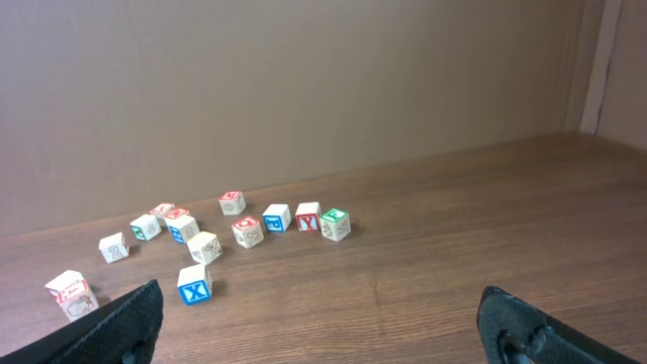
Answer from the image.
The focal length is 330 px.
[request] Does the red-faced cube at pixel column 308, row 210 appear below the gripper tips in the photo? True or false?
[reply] False.
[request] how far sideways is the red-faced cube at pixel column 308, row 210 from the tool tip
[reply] Left by 1.9 centimeters.
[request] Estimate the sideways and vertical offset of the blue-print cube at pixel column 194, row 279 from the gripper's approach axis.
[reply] Left by 14.3 centimeters / down by 18.2 centimeters.
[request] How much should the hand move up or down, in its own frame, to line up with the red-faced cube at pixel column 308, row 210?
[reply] Down by 16.0 centimeters.
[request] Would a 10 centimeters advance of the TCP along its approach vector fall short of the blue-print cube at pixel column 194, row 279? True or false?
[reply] True.
